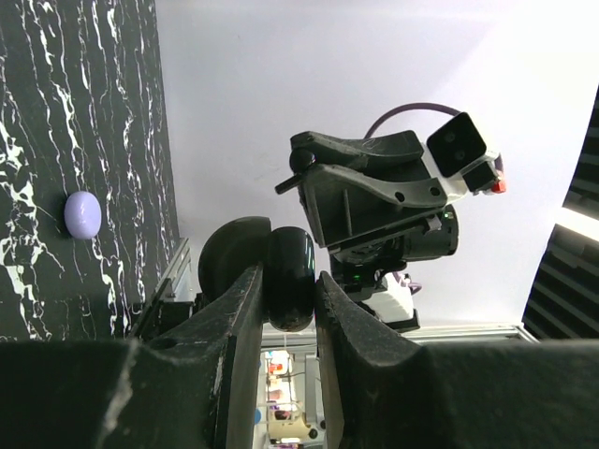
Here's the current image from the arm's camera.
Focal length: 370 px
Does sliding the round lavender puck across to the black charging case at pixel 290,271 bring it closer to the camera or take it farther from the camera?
Closer.
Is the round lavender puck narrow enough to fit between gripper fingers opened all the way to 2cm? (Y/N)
N.
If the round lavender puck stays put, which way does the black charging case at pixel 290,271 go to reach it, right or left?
Left.
